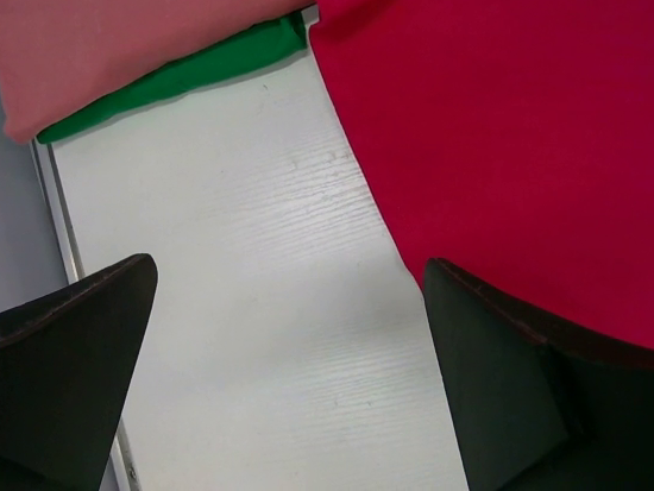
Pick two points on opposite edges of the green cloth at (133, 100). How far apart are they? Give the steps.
Physical size ≈ 23.5 cm
Opposite edges: (40, 141), (304, 27)
Apparent size = √((304 − 40)² + (141 − 27)²) = 288 px
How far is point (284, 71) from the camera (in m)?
0.356
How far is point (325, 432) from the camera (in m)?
0.344
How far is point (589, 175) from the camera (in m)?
0.303
